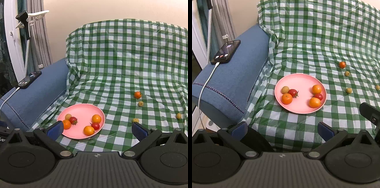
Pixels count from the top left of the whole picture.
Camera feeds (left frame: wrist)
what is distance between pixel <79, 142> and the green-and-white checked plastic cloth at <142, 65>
597 mm.
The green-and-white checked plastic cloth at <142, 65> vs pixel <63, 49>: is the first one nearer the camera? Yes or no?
Yes.
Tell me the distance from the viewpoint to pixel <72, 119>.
414 mm.
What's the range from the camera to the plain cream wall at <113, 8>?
660 mm.
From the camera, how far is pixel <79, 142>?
354 mm.
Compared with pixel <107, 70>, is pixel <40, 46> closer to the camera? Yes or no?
No.
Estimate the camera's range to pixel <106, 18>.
718 mm.
